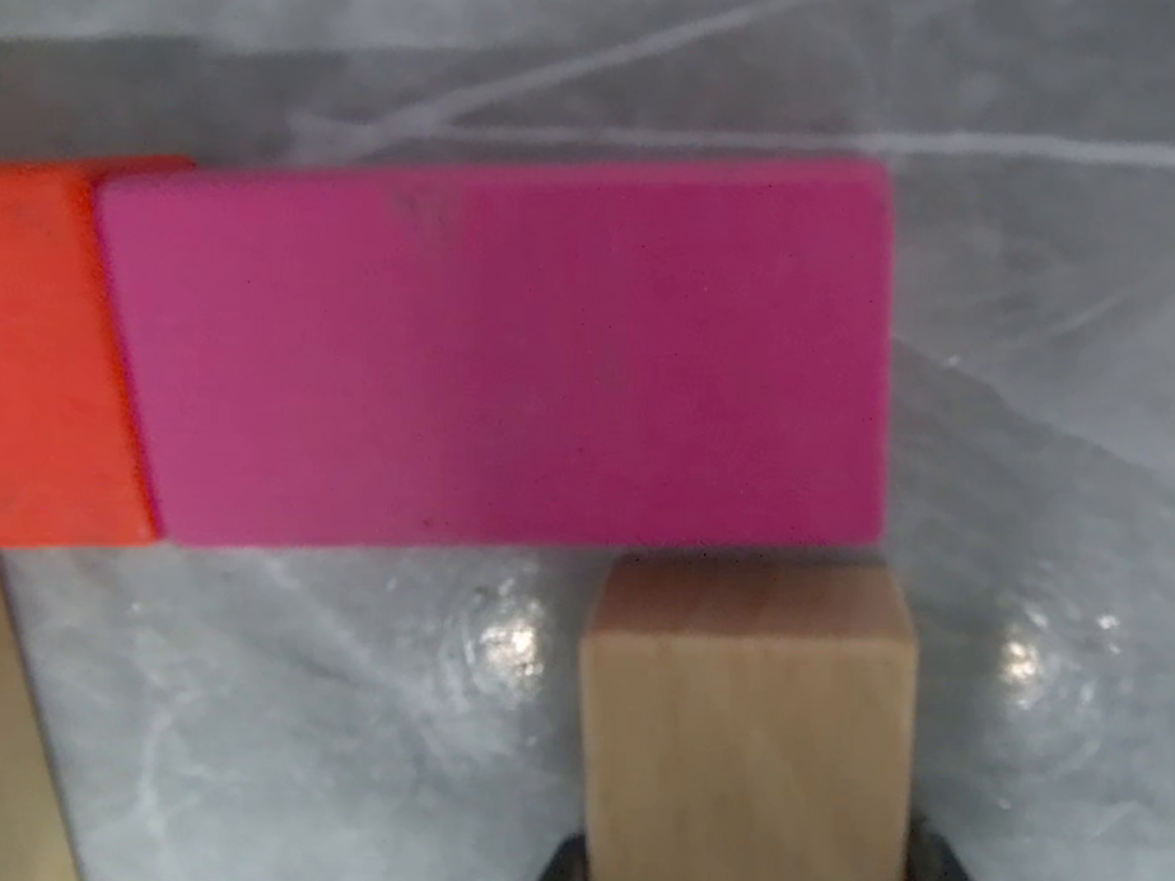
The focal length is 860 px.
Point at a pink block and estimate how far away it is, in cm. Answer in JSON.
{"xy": [446, 354], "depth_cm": 6.8}
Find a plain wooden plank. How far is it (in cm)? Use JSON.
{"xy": [750, 666], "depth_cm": 7.6}
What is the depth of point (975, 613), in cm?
8.7
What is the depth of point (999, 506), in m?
0.08
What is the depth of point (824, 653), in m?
0.08
